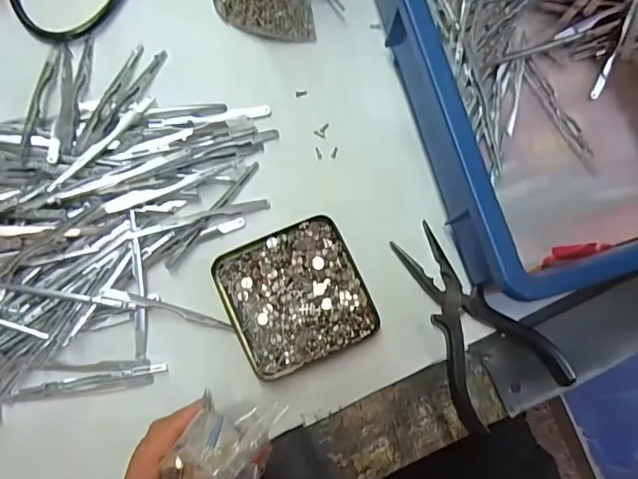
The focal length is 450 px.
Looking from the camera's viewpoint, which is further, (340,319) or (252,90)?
(252,90)

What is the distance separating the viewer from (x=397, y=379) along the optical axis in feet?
1.068

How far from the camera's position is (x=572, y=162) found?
378 mm

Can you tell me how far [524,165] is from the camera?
1.220 ft

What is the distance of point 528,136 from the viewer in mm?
377

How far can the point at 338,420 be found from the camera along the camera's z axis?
313 millimetres

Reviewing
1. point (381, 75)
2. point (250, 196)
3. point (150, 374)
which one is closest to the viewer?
point (150, 374)

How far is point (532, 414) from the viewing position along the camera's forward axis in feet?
3.354

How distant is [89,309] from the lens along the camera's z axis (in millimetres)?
299

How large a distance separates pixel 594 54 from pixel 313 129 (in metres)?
0.239

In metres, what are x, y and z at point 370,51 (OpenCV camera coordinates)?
(0.040, -0.147, 0.387)

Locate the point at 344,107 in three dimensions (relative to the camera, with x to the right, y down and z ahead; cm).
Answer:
(1.9, -10.1, 37.2)

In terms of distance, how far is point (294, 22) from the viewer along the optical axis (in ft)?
1.211

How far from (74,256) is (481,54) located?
34.2cm

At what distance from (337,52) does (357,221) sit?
0.140 metres

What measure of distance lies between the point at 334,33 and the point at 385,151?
10.6cm

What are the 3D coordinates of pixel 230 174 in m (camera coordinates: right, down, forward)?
(-0.066, -0.046, 0.342)

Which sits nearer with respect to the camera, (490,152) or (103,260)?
(103,260)

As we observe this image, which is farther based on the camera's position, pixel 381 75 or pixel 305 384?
pixel 381 75

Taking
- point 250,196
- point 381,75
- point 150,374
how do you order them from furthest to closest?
point 381,75
point 250,196
point 150,374

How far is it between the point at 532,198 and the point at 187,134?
266mm

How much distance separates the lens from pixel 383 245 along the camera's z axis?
0.348 metres

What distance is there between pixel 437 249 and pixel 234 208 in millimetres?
155
